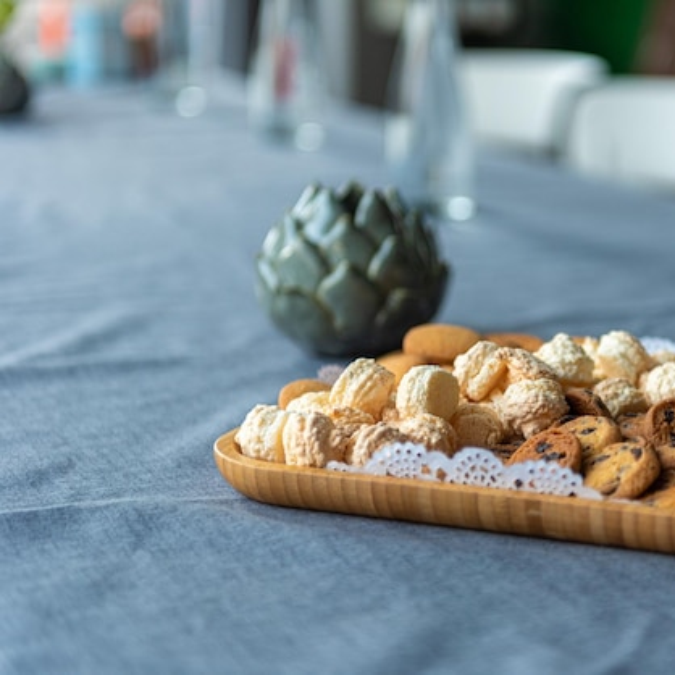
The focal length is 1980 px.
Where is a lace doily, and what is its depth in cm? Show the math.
Location: (472, 469)
Endpoints: (330, 462), (601, 498)
Span in the image = √((601 − 330)² + (498 − 462)²) = 273 px
Physical span ≈ 14.4 cm
Distance = focal length × physical span ÷ span in the image = 1980 × 14.4 ÷ 273 = 104.4 cm
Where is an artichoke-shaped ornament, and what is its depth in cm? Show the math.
Location: (349, 270)
Endpoints: (257, 278), (444, 264)
Span in the image = √((444 − 257)² + (278 − 264)²) = 188 px
Physical span ≈ 13.5 cm
Distance = focal length × physical span ÷ span in the image = 1980 × 13.5 ÷ 188 = 142.2 cm
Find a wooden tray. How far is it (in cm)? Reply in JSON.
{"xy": [549, 509], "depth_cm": 101.7}
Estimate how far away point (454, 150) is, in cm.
214.0
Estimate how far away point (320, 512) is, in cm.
107.5
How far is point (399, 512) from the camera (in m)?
1.05
